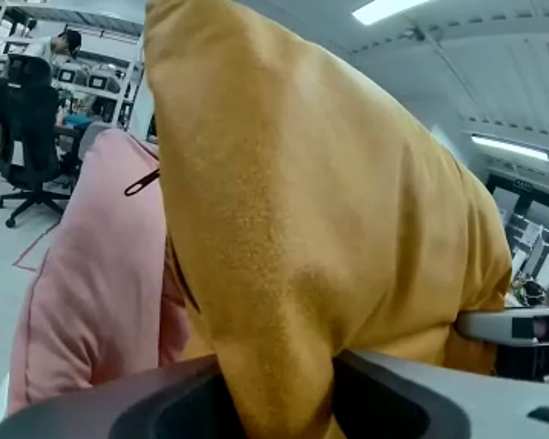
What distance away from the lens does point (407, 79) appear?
2.93 metres

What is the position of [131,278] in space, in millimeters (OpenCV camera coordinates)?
(-172, 68, 247)

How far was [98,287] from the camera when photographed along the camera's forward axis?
0.21m

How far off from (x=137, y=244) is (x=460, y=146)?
4.72m

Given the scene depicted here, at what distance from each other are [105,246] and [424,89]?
425.7 cm

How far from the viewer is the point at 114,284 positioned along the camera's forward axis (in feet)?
0.75

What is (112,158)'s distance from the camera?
0.893 feet

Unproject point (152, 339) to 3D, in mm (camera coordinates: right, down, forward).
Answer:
(-168, 160, 270)

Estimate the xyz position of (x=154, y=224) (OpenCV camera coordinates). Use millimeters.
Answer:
(-157, 5, 285)

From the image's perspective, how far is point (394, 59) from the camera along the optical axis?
2.62 m

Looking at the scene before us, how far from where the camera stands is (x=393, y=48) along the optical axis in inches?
90.25

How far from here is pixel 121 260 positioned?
0.24 m

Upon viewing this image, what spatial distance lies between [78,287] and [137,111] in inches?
124.45

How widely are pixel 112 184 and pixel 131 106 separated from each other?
314.8 centimetres

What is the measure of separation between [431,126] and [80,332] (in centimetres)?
412.5

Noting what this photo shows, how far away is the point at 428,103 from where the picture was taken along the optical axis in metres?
3.07

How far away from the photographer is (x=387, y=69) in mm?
2950

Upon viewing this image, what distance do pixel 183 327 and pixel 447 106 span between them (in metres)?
4.29
